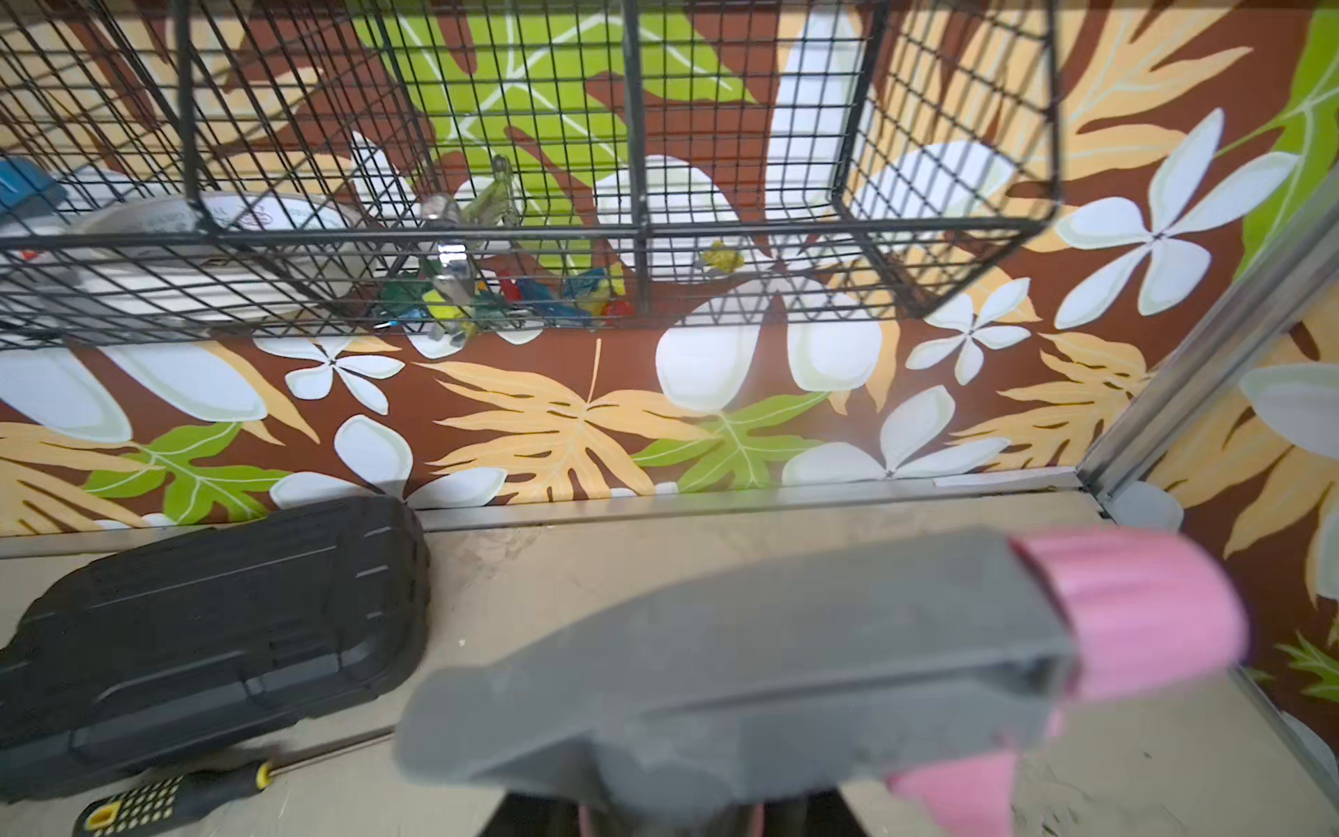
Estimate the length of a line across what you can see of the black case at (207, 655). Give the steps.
Actual size ~ 15.1 cm
Edges: (172, 538), (234, 742)
Apparent size = sqrt((234 - 172)**2 + (742 - 538)**2) = 213 px
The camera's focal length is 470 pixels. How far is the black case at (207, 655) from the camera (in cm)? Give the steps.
Depth = focal length * actual size / apparent size = 470 * 15.1 / 213 = 33.3 cm
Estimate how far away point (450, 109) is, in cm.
25.3
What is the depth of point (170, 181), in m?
0.252
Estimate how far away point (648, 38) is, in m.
0.237
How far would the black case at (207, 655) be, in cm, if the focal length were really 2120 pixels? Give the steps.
Depth = focal length * actual size / apparent size = 2120 * 15.1 / 213 = 150.3 cm
